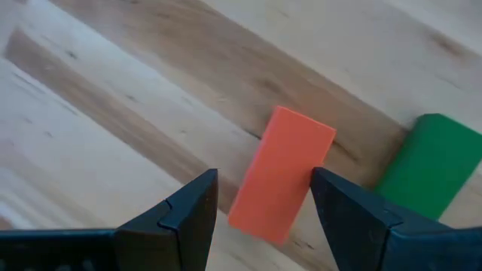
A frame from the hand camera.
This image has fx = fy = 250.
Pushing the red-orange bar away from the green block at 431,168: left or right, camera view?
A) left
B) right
A
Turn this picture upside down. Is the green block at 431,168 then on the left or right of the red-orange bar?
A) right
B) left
B
